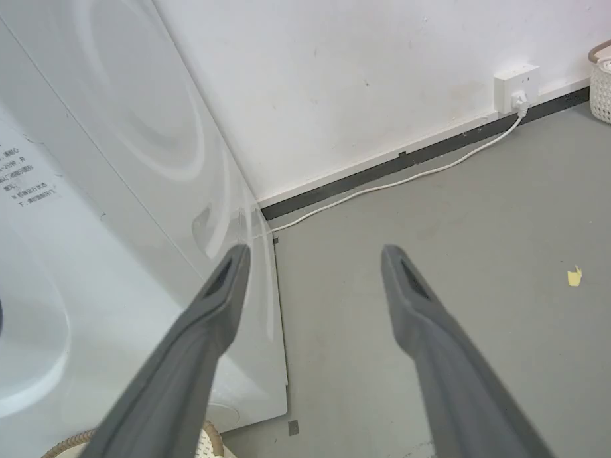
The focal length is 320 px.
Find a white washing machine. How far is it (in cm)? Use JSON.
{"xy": [68, 196], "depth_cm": 22.5}
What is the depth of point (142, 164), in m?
0.322
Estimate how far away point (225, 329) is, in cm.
8.2
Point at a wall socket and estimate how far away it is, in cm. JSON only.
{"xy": [519, 78], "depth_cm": 74.4}
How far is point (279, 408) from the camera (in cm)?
46.7
